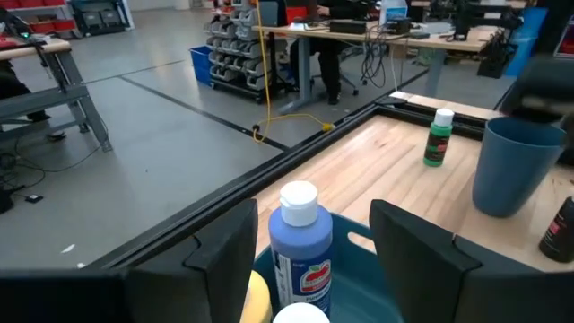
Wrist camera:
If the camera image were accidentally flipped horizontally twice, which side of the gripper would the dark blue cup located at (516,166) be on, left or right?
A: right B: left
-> A
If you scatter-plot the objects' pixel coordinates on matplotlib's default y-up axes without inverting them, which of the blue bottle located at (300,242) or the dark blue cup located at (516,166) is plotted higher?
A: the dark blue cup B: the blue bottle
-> B
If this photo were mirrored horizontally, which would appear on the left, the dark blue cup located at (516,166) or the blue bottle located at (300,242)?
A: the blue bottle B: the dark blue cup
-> B
